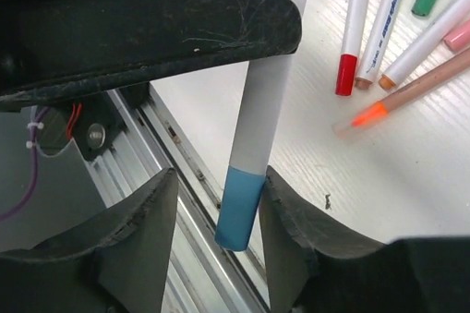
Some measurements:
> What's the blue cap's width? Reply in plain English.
12 mm, roughly.
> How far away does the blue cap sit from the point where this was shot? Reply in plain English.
125 mm, roughly.
